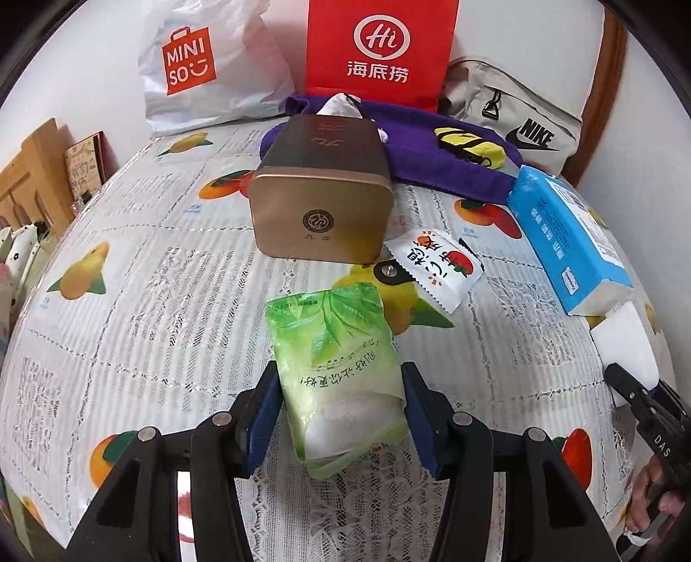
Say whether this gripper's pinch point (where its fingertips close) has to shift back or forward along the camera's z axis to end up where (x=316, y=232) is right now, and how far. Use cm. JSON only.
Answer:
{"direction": "forward", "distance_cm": 2.4}

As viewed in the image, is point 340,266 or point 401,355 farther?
point 340,266

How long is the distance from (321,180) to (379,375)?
0.099 meters

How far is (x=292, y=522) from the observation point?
0.087 m

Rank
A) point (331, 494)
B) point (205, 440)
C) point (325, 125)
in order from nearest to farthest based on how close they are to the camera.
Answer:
point (205, 440) → point (331, 494) → point (325, 125)

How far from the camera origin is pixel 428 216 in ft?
0.716

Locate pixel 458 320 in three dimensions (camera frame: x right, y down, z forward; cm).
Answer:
(7.5, 1.3, 15.8)

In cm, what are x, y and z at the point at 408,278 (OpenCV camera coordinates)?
(4.4, -1.4, 17.1)

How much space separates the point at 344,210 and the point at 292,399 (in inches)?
4.00

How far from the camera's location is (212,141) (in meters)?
0.282

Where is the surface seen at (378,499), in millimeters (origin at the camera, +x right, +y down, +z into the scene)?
(17, 92, 97)

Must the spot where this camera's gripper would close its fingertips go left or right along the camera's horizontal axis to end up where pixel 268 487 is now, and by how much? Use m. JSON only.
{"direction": "left", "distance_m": 0.033}

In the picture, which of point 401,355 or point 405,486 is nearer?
point 405,486

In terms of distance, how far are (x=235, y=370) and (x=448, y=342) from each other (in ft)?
0.396

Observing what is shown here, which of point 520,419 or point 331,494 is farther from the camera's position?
point 520,419

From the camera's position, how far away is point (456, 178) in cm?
23.0

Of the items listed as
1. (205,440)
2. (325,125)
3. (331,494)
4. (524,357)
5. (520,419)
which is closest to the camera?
(205,440)

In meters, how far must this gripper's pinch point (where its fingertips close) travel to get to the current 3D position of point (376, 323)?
0.032

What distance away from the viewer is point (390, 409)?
0.320 ft

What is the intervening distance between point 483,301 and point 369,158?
12.2 cm

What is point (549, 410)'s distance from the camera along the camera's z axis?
0.124 meters

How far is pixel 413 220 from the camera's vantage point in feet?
0.697

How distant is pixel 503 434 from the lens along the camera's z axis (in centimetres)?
7.0

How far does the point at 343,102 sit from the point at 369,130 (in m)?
0.138

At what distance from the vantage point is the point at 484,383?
0.134 metres

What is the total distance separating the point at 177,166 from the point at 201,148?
0.047 m

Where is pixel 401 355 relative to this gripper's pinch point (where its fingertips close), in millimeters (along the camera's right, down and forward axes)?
(33, -5, 10)
